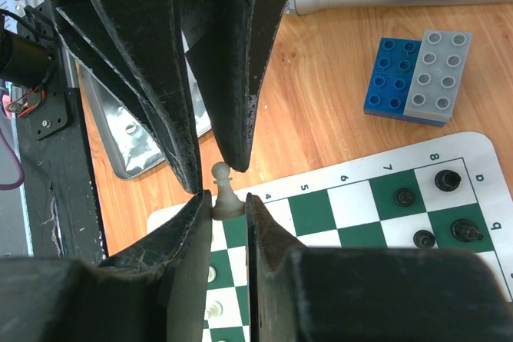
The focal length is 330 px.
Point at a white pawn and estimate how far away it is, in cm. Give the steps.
Position in the image: (230, 207)
Endpoints: (227, 164), (228, 218)
Span in pixels = sqrt((228 - 227)^2 + (218 - 164)^2) = 54 px
Actual span ≈ 2.4 cm
Distance from the camera = focal length * actual span / span in pixels = 330 * 2.4 / 54 = 14.7 cm
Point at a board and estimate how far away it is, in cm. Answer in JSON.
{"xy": [332, 204], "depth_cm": 29.9}
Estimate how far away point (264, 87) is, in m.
0.338
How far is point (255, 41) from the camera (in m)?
0.102
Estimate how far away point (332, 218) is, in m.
0.297
